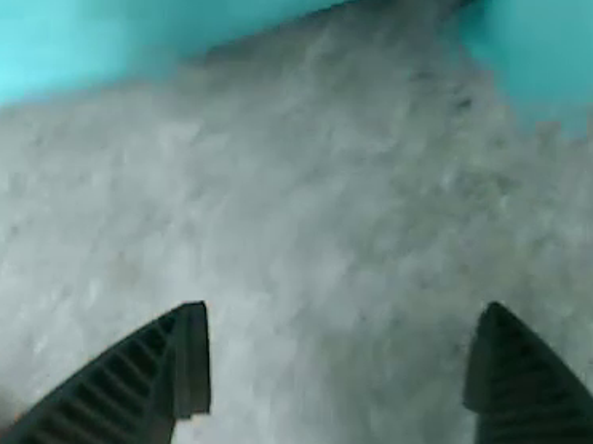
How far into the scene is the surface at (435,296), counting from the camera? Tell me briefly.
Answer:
The camera is 18cm from the surface at (435,296).
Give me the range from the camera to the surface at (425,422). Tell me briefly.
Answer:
Depth: 19cm.
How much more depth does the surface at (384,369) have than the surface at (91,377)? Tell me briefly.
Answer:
By about 7cm.
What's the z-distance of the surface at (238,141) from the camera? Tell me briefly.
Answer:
That's 16cm.
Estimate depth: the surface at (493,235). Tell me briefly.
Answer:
It's 18cm away.
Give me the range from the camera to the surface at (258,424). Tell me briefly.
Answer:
I'd estimate 18cm.
